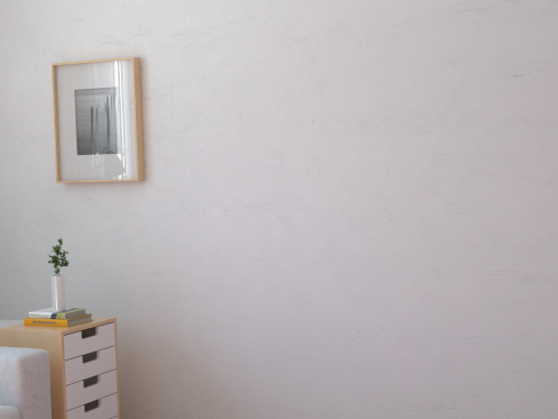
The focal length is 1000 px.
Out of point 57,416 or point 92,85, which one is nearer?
point 57,416

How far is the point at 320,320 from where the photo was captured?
3.98 meters

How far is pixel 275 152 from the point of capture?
402cm

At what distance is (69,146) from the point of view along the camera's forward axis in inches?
174

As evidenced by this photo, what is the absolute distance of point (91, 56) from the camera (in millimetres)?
4399

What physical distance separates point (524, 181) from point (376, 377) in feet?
3.17

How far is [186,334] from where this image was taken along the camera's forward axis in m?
4.26

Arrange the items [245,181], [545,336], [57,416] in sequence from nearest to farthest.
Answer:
[545,336]
[57,416]
[245,181]

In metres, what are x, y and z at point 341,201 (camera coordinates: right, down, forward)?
(0.25, -0.03, 3.91)

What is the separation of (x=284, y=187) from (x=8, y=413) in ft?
4.40

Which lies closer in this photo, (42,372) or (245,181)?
(42,372)

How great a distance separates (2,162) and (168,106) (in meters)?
0.92

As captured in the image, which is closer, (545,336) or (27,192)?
(545,336)

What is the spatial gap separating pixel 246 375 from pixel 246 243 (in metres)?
0.55

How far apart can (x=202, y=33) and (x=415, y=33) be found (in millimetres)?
930

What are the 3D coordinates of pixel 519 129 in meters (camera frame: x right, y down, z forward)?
(0.88, -0.29, 3.58)

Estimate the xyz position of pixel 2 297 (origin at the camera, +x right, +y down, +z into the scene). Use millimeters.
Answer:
(-1270, 404, 4689)

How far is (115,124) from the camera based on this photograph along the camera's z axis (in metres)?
4.31

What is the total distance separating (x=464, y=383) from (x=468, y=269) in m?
0.43

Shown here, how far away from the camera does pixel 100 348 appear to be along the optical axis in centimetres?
403

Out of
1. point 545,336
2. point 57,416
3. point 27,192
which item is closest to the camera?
point 545,336

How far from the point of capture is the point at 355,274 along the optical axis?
3898mm

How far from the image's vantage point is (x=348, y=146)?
388 cm
